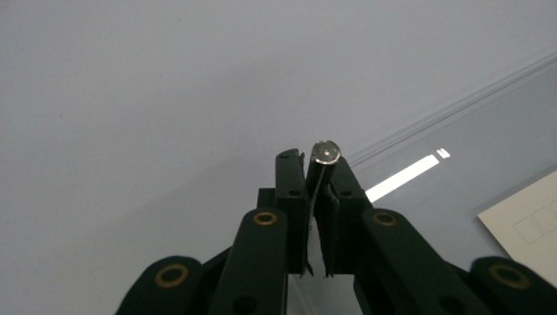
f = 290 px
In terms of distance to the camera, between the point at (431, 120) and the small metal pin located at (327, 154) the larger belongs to the point at (431, 120).
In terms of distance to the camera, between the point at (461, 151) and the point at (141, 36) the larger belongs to the point at (141, 36).
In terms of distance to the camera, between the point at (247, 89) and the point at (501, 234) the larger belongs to the point at (247, 89).
